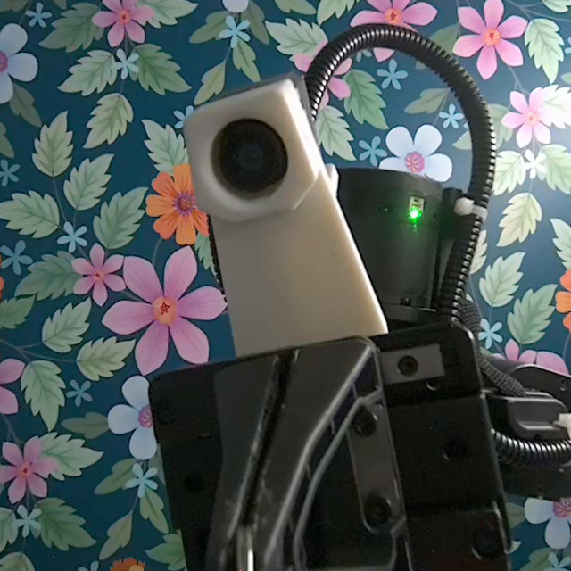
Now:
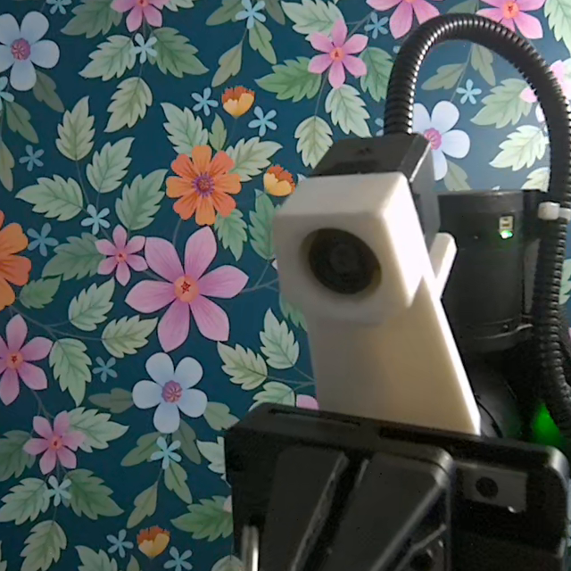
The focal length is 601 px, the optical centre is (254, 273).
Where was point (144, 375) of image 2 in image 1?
[121, 399]
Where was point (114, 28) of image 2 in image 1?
[95, 42]
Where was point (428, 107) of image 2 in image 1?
[411, 129]
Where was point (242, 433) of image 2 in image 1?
moved
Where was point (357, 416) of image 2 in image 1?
moved
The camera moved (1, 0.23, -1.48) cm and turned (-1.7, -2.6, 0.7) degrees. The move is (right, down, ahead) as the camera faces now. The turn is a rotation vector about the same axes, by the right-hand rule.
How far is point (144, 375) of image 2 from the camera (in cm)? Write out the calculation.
Match in image 1: (121, 399)
Lens distortion: small, but non-square pixels can throw off triangulation
Estimated depth ~ 71.6 cm
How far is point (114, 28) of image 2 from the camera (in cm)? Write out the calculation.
Match in image 1: (95, 42)
Lens distortion: small, but non-square pixels can throw off triangulation
Estimated depth ~ 72.2 cm
